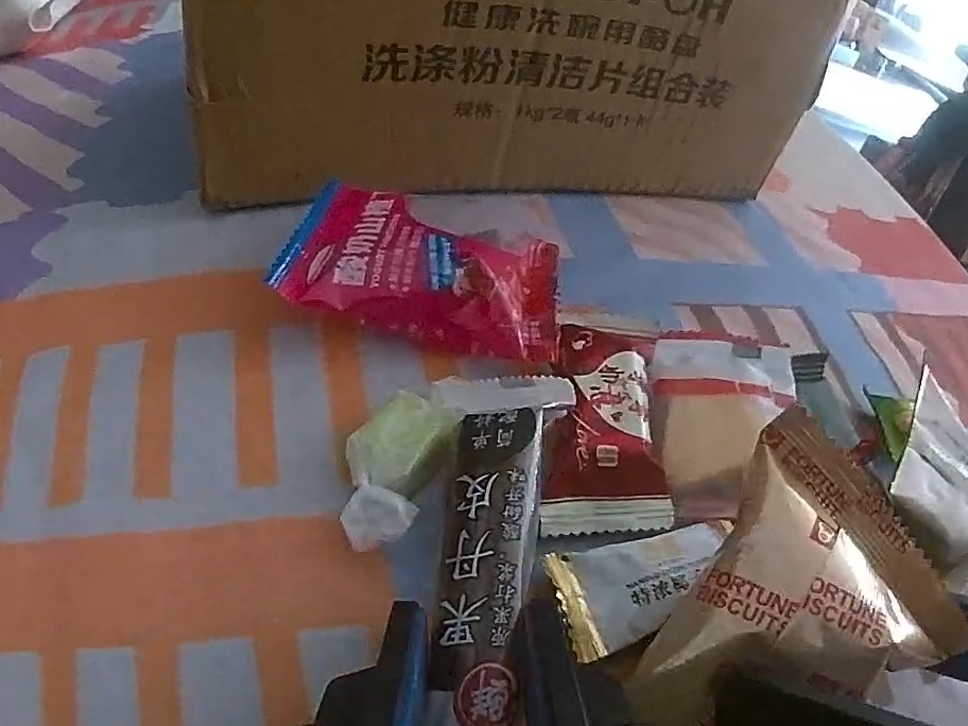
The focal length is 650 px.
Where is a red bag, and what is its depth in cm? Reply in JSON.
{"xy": [364, 258], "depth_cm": 16.0}
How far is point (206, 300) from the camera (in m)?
0.174
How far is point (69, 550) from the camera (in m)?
0.127
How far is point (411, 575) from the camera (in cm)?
13.9
